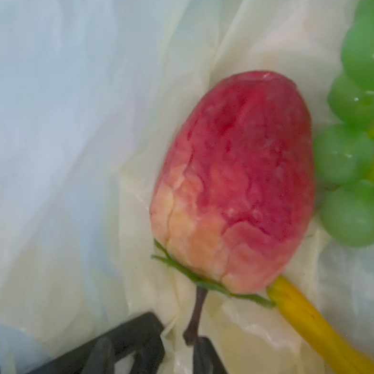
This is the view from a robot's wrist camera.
A gripper closing on the red egg-shaped fruit @ (238, 182) needs an opening of about 4.4 centimeters.
Seen from the camera, the red egg-shaped fruit @ (238, 182) lies at a depth of 8.6 centimeters.
